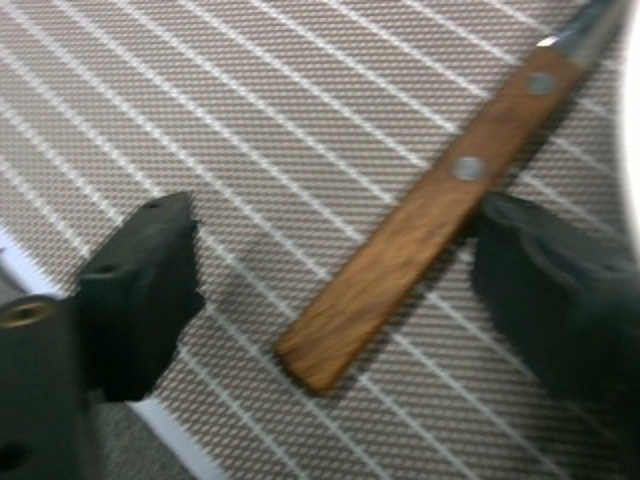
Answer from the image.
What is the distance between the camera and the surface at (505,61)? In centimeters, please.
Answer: 11.7 cm
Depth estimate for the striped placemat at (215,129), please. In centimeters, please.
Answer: 12.3 cm
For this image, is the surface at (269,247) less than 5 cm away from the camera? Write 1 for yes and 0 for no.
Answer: 0
